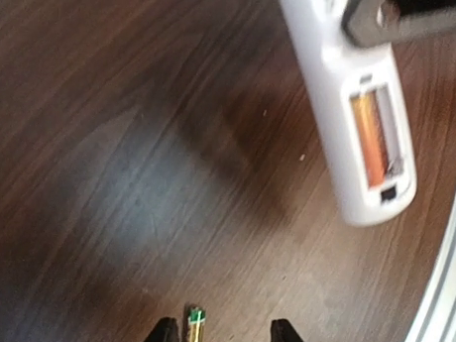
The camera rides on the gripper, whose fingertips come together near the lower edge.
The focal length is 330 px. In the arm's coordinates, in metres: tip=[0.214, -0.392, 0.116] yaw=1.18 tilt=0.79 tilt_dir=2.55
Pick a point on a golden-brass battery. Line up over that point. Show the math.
Golden-brass battery: pixel (195, 314)
Going straight down, the gripper lands at: (188, 304)
Gap right in the picture ≈ 0.004 m
Gap up in the picture ≈ -0.006 m
Picture right, in the arm's axes = (cos(yaw), sin(yaw)) = (cos(1.18), sin(1.18)) = (0.381, 0.925)
Picture up, in the arm's axes = (-sin(yaw), cos(yaw)) = (-0.925, 0.381)
Move = gap right * picture right + gap up * picture up = 0.004 * (0.381, 0.925) + (-0.006) * (-0.925, 0.381) = (0.007, 0.001) m
Goal = tip + move = (0.214, -0.392) + (0.007, 0.001) = (0.221, -0.391) m
Distance to move = sqrt(0.007^2 + 0.001^2) = 0.007 m
Lined up already (within 0.02 m)? 0.007 < 0.02, so yes
